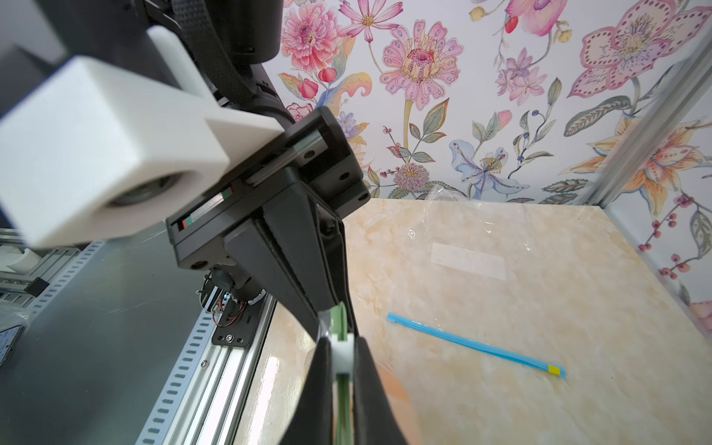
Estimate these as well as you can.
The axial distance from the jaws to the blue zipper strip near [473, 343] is 0.211 metres.
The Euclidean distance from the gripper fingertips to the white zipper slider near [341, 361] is 0.010 metres.
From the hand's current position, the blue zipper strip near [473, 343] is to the right.
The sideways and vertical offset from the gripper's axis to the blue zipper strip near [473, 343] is 0.201 metres to the right and 0.267 metres down.
